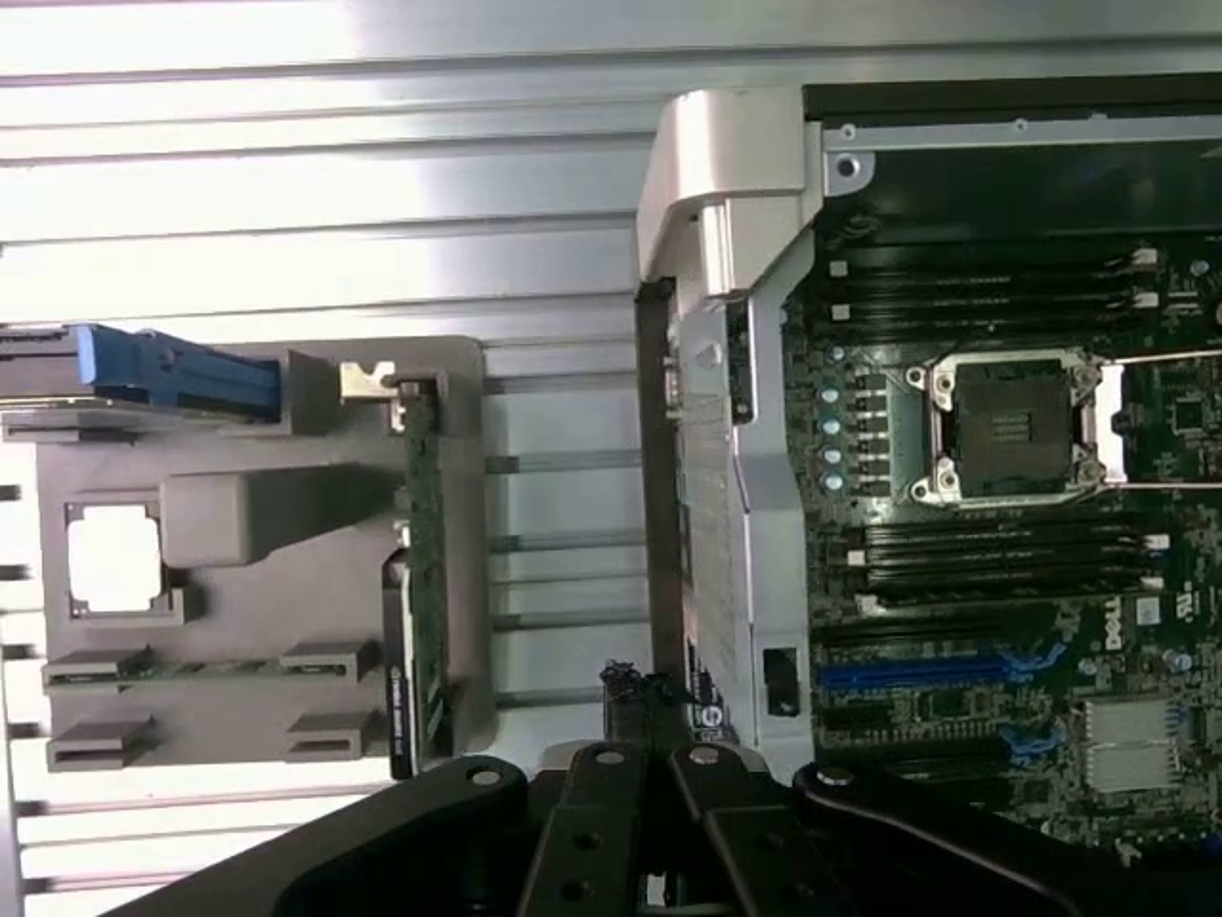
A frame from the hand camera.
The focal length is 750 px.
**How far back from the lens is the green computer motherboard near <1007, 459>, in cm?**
36.5

